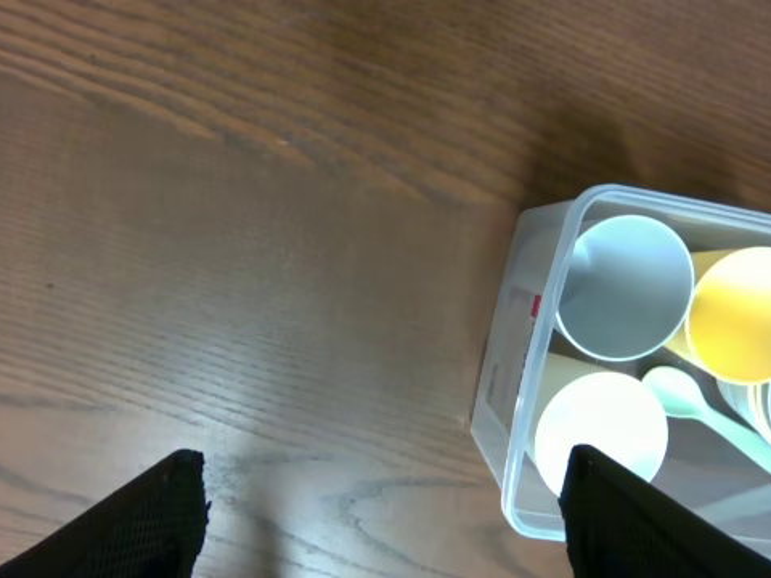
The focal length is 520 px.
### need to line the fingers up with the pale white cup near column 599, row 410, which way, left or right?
right

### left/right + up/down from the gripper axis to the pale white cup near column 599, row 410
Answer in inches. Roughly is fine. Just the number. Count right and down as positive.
5, 4

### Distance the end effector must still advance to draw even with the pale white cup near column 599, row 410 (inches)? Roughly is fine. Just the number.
6

